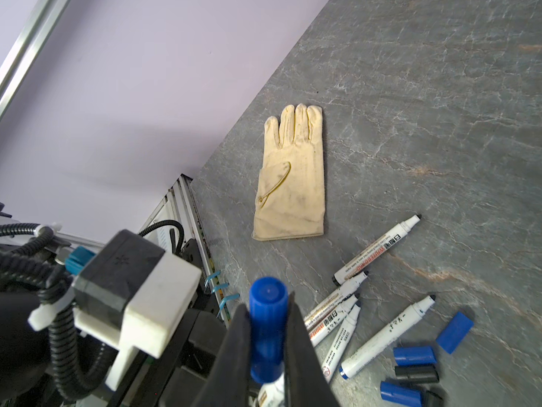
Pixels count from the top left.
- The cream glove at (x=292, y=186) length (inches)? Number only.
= 9.1
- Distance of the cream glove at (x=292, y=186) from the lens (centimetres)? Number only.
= 41.9
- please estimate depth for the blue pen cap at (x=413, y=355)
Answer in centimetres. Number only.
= 23.4
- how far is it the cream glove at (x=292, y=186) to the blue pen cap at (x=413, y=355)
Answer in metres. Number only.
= 0.251
